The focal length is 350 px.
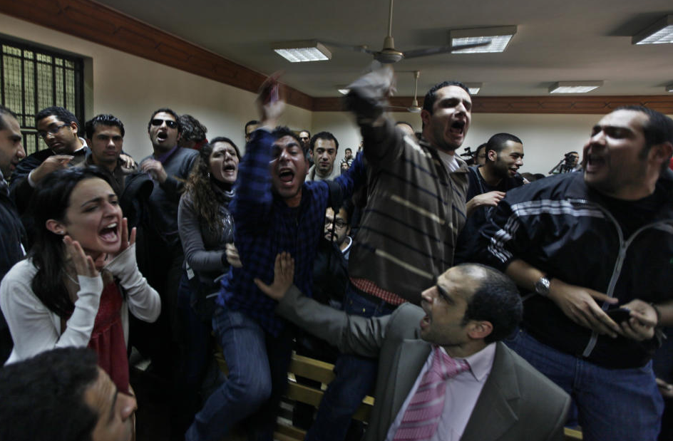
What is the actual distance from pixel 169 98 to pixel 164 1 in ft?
5.20

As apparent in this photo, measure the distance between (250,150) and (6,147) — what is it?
126cm

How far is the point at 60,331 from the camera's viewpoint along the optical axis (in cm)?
117

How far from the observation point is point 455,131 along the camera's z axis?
1452mm

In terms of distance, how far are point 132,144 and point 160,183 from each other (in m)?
3.06

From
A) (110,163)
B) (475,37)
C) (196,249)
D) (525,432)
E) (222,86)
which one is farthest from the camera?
(222,86)

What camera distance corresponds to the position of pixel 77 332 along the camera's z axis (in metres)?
1.11

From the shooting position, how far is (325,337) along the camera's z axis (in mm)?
1372

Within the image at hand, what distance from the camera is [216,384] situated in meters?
1.81

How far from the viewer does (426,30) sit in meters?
4.73

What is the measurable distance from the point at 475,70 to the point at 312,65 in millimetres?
3181

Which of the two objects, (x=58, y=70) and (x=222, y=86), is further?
(x=222, y=86)

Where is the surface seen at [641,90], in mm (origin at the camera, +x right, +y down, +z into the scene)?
(7145, -3052, 8248)

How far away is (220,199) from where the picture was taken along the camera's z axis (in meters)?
1.93

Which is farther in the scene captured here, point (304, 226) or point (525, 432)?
point (304, 226)

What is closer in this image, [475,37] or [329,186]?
[329,186]

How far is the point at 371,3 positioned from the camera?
3928mm

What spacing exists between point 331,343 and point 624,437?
0.98 metres

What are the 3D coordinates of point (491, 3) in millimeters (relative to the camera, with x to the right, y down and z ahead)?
(1683, -2360, 3830)

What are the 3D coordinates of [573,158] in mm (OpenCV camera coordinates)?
(4813, -1260, 7165)

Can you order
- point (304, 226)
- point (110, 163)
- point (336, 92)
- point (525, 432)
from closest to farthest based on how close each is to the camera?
1. point (525, 432)
2. point (304, 226)
3. point (110, 163)
4. point (336, 92)

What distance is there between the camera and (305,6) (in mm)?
4064

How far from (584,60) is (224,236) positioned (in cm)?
693
